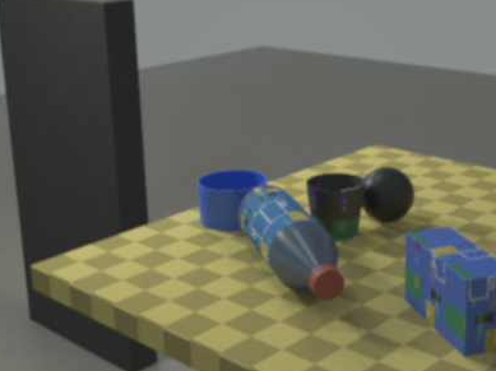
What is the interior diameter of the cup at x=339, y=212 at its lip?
7cm
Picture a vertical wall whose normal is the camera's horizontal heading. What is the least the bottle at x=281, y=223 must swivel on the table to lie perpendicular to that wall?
14°
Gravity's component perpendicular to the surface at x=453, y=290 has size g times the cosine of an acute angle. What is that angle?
90°
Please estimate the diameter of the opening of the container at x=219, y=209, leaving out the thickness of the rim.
8cm
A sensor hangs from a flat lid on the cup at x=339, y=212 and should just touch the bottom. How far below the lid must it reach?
6cm
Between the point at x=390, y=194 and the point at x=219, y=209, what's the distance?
20cm
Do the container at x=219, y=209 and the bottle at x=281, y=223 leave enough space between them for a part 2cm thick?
yes
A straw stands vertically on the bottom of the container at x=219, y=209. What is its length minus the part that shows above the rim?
5cm
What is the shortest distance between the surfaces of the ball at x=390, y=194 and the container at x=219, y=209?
11cm
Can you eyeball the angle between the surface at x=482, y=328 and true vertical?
0°
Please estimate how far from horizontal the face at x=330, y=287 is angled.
90°
